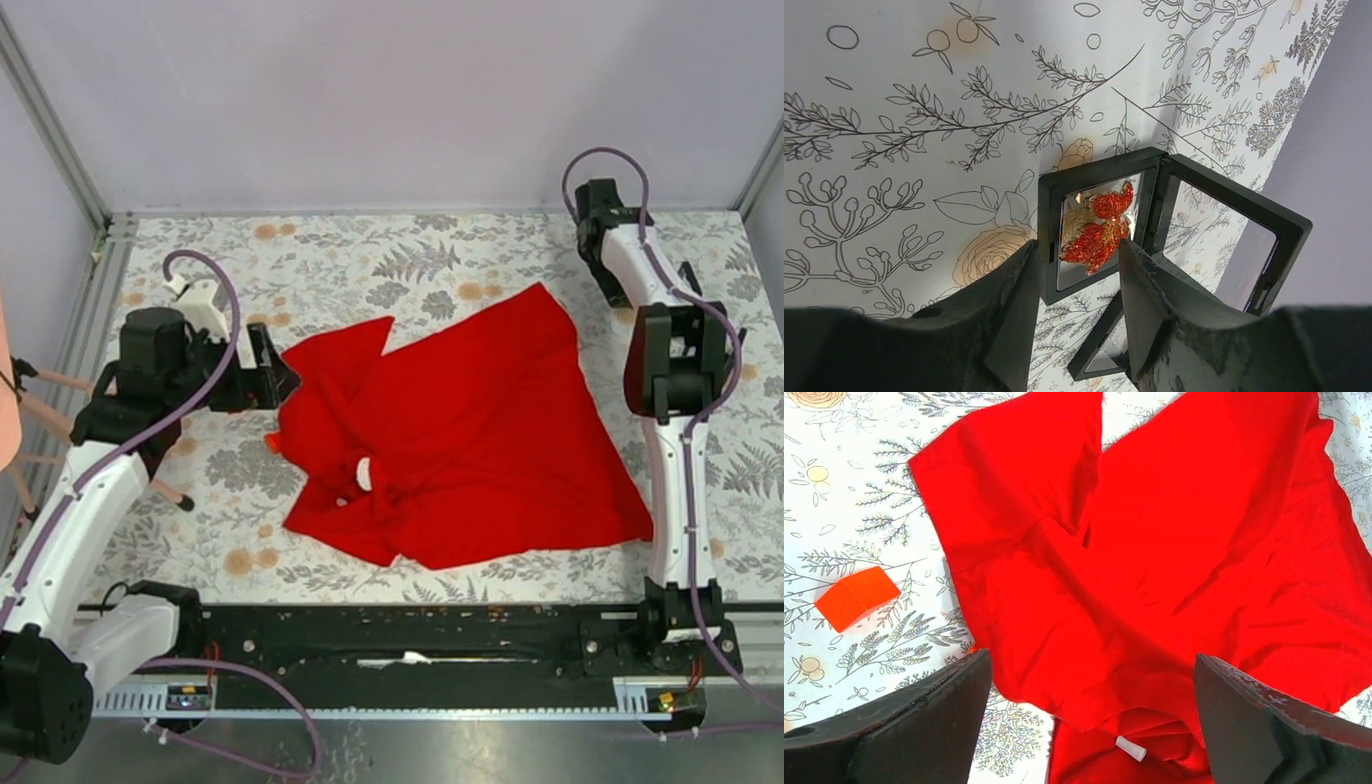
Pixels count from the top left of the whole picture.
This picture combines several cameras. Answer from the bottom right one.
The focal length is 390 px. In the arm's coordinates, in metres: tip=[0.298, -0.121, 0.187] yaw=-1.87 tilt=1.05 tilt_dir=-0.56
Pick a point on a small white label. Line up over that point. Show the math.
Small white label: at (1131, 748)
Going straight down, the gripper lands at: (1011, 664)
Error right in the image ~ 0.102 m
Error up in the image ~ -0.070 m
Image right, in the arm's axes = (cos(yaw), sin(yaw)) = (cos(-1.87), sin(-1.87)) = (-0.295, -0.956)
Image up, in the arm's axes = (-sin(yaw), cos(yaw)) = (0.956, -0.295)
Move = error right * image right + error up * image up = 0.102 * (-0.295, -0.956) + (-0.070) * (0.956, -0.295) = (-0.097, -0.077) m
Goal = tip + move = (0.298, -0.121) + (-0.097, -0.077) = (0.201, -0.198) m
Distance to move = sqrt((-0.097)**2 + (-0.077)**2) = 0.124 m
Lined up before the move (within 0.02 m)? 0.124 >= 0.02, so no
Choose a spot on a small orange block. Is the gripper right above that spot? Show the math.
Small orange block: at (857, 597)
Going straight down, the gripper lands at: (1011, 664)
Error right in the image ~ -0.101 m
Error up in the image ~ 0.042 m
Image right, in the arm's axes = (cos(yaw), sin(yaw)) = (cos(-1.87), sin(-1.87)) = (-0.295, -0.956)
Image up, in the arm's axes = (-sin(yaw), cos(yaw)) = (0.956, -0.295)
Move = error right * image right + error up * image up = -0.101 * (-0.295, -0.956) + 0.042 * (0.956, -0.295) = (0.070, 0.084) m
Goal = tip + move = (0.298, -0.121) + (0.070, 0.084) = (0.368, -0.037) m
Distance to move = sqrt(0.070**2 + 0.084**2) = 0.109 m
Lined up (within 0.02 m)? 0.109 >= 0.02, so no
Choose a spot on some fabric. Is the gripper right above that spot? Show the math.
Fabric: at (1183, 557)
Going straight down, the gripper lands at: (1011, 664)
Error right in the image ~ 0.166 m
Error up in the image ~ 0.103 m
Image right, in the arm's axes = (cos(yaw), sin(yaw)) = (cos(-1.87), sin(-1.87)) = (-0.295, -0.956)
Image up, in the arm's axes = (-sin(yaw), cos(yaw)) = (0.956, -0.295)
Move = error right * image right + error up * image up = 0.166 * (-0.295, -0.956) + 0.103 * (0.956, -0.295) = (0.049, -0.189) m
Goal = tip + move = (0.298, -0.121) + (0.049, -0.189) = (0.347, -0.310) m
Distance to move = sqrt(0.049**2 + (-0.189)**2) = 0.195 m
Lined up (within 0.02 m)? 0.195 >= 0.02, so no
